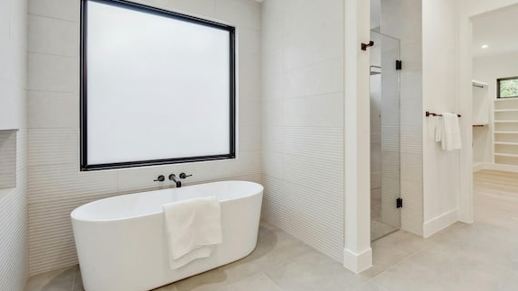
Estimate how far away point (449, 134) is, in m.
2.598
